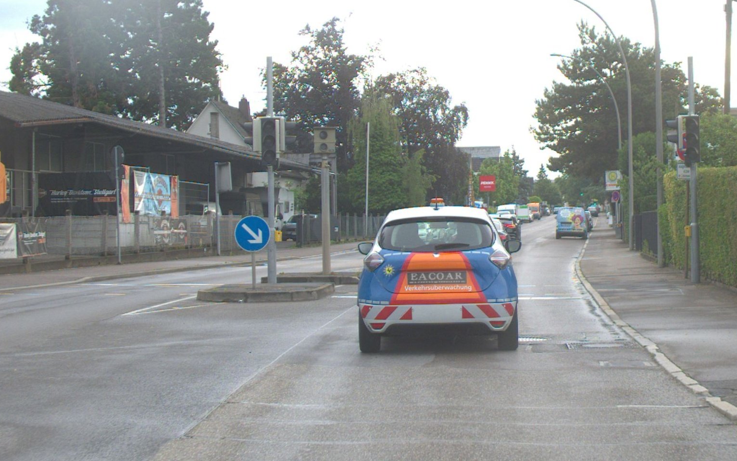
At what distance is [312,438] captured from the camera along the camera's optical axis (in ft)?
35.8

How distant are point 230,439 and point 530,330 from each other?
9424mm

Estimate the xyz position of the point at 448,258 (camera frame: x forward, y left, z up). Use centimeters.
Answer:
(1660, -80, -28)

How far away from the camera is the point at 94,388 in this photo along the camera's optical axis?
540 inches

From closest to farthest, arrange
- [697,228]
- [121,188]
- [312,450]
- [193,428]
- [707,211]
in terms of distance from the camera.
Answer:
1. [312,450]
2. [193,428]
3. [707,211]
4. [697,228]
5. [121,188]

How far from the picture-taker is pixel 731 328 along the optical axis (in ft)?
64.0

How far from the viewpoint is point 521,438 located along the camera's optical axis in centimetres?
1087

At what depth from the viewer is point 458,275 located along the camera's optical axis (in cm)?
1660

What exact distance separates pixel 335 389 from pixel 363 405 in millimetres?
1227

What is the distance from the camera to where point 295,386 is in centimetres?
1384

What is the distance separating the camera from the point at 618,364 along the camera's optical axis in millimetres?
15707

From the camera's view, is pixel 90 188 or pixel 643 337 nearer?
pixel 643 337

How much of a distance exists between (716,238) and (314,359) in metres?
16.5

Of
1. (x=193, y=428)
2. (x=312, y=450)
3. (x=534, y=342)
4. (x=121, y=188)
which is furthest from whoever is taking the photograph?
(x=121, y=188)

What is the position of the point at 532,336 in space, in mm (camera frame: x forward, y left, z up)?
(18986, -1893, -1216)

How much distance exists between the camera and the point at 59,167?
56320 mm

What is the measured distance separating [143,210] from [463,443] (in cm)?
4165

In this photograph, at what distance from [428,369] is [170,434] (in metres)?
4.82

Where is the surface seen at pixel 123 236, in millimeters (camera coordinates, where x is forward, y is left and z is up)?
(45757, 6785, -149)

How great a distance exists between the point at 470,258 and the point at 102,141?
45.8m

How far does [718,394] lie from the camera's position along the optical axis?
13.4 meters

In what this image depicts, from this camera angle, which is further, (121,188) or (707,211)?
(121,188)
